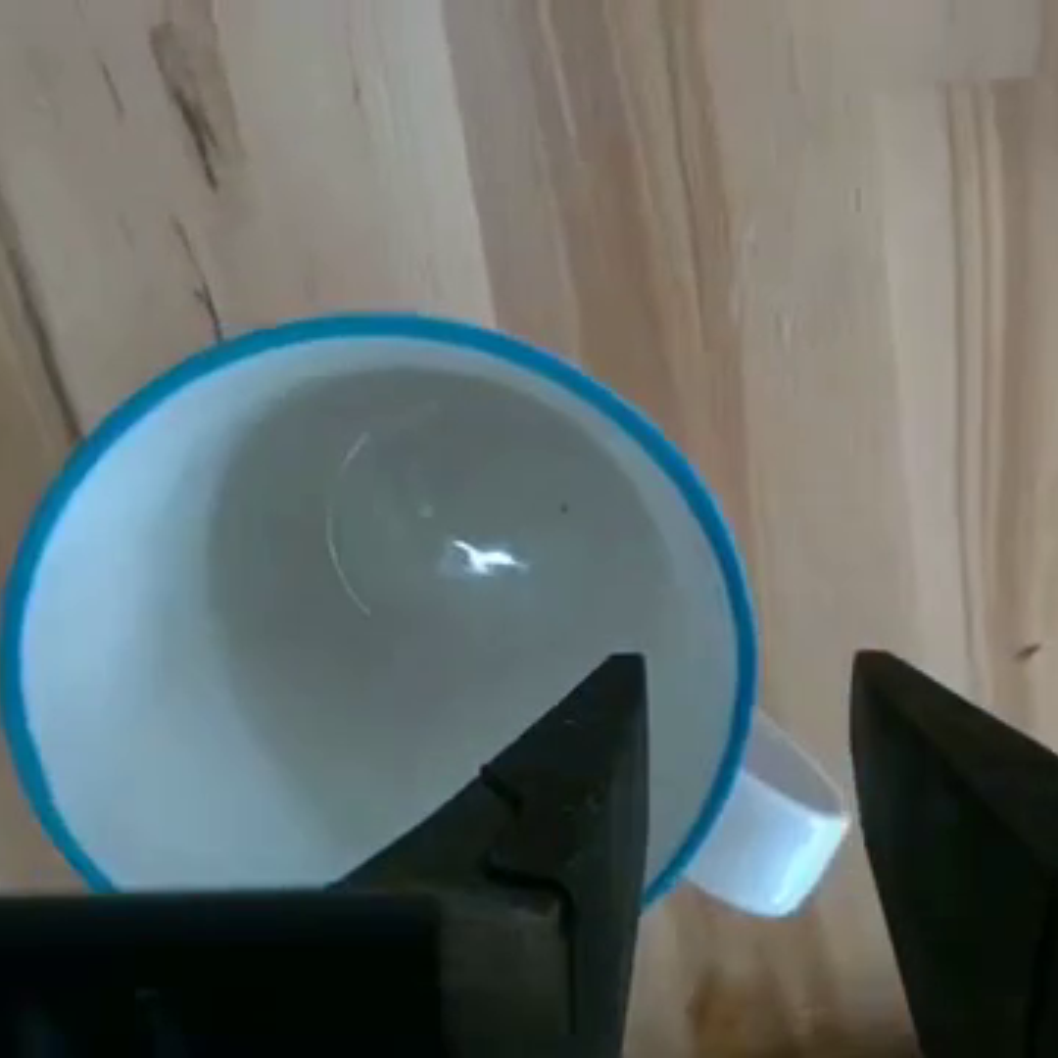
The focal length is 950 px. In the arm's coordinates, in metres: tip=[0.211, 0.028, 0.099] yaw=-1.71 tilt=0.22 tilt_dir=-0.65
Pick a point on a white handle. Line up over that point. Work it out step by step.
White handle: at (774, 841)
Spot straight below the gripper: (663, 532)
Gap right in the picture ≈ 0.006 m
Gap up in the picture ≈ -0.028 m
Picture right, in the arm's axes = (cos(yaw), sin(yaw)) = (cos(-1.71), sin(-1.71)) = (-0.139, -0.990)
Picture up, in the arm's axes = (-sin(yaw), cos(yaw)) = (0.990, -0.139)
Move = gap right × picture right + gap up × picture up = 0.006 × (-0.139, -0.990) + (-0.028) × (0.990, -0.139) = (-0.029, -0.002) m
New position = tip + move = (0.211, 0.028) + (-0.029, -0.002) = (0.182, 0.026) m
Length of the move = √((-0.029)² + (-0.002)²) = 0.029 m
Lined up before the move (within 0.02 m)? 0.029 ≥ 0.02, so no
